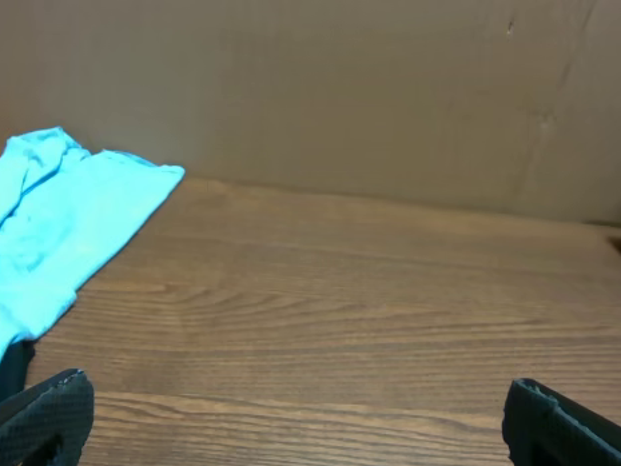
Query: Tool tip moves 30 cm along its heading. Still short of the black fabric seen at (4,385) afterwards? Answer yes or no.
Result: No.
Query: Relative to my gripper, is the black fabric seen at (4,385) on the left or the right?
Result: Going by the photo, left.
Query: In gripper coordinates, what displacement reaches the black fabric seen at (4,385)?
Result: Go 18.6 cm to the left, 12.7 cm down and 13.1 cm forward.
